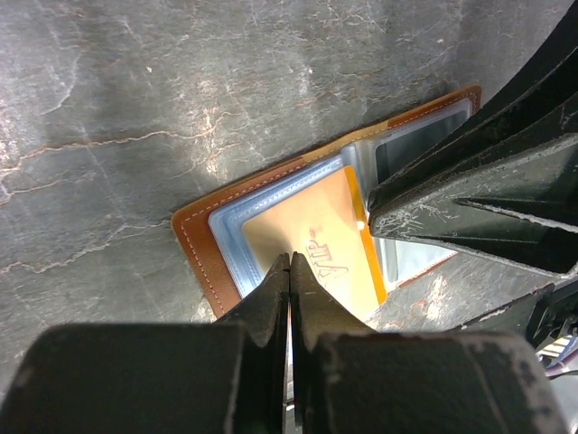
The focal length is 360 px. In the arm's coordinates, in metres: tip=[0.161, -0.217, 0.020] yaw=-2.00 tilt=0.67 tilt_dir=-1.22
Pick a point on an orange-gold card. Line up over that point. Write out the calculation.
Orange-gold card: at (320, 223)
Spot straight below the gripper: (274, 251)
Offset right in the picture ≈ 0.018 m
Offset up in the picture ≈ 0.014 m
Picture right, in the arm's axes = (cos(yaw), sin(yaw)) = (cos(-2.00), sin(-2.00)) = (-0.416, -0.909)
Picture up, in the arm's axes = (-sin(yaw), cos(yaw)) = (0.909, -0.416)
Move = offset right * picture right + offset up * picture up = 0.018 * (-0.416, -0.909) + 0.014 * (0.909, -0.416) = (0.005, -0.022) m
New position = tip + move = (0.161, -0.217) + (0.005, -0.022) = (0.166, -0.239) m
Length of the move = sqrt(0.005^2 + (-0.022)^2) = 0.023 m
Lined up already (within 0.02 m)? 0.023 >= 0.02, so no
